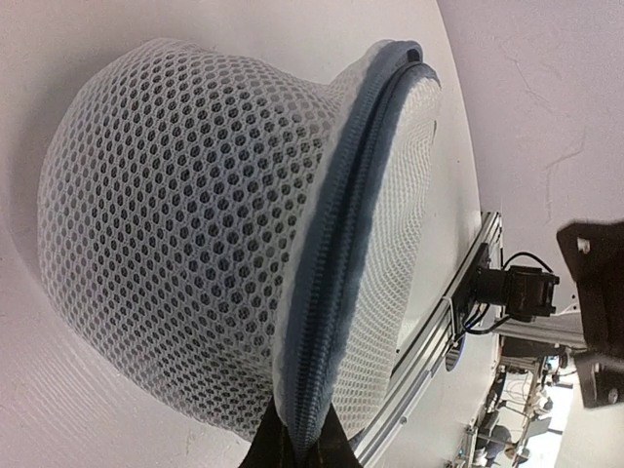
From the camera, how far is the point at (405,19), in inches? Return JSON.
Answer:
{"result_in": 14.6}
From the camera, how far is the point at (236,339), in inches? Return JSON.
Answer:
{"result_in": 3.2}
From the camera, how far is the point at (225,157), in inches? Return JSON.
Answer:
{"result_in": 3.2}
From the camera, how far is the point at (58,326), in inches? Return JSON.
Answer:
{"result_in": 5.2}
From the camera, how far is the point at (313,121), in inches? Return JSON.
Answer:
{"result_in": 3.2}
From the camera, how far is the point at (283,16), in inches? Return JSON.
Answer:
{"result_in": 9.0}
